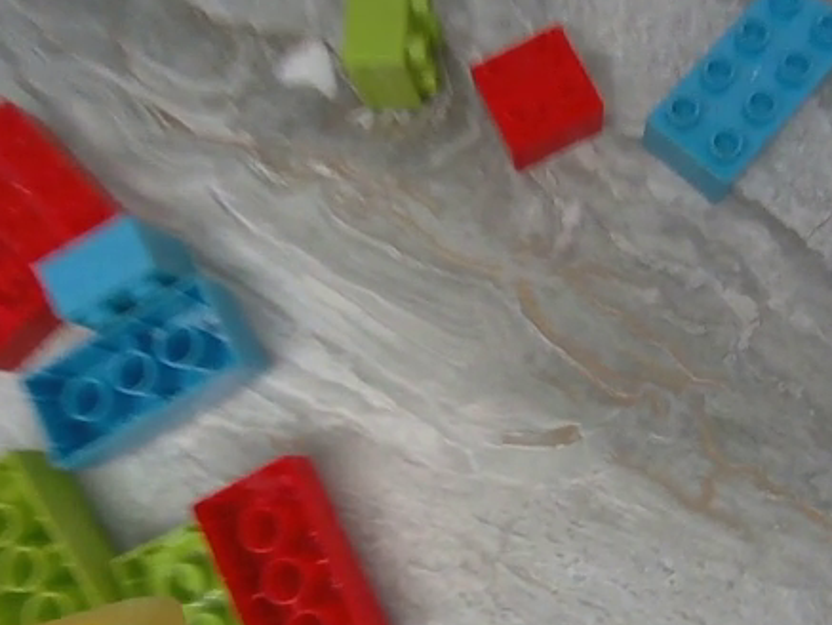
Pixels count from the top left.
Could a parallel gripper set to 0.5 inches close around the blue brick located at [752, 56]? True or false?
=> False
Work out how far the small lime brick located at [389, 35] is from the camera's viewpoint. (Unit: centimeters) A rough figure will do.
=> That's 22 centimeters.
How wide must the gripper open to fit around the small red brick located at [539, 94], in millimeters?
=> roughly 32 millimeters
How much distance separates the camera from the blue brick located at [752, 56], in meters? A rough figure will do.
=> Roughly 0.22 meters.
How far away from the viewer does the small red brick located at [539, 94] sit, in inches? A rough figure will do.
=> Maybe 9 inches.
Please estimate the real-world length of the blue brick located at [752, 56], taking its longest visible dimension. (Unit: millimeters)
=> I'd say 66 millimeters.
